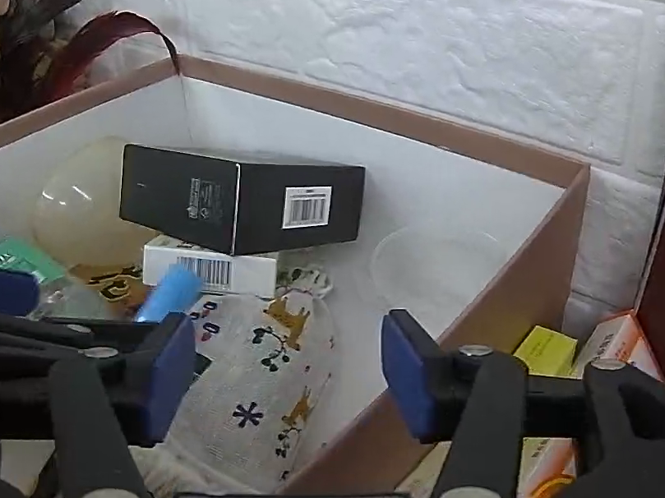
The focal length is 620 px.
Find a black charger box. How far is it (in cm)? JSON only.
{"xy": [223, 204], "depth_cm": 28.9}
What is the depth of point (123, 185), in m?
0.344
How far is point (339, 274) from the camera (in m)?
0.366
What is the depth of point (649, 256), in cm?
23.3
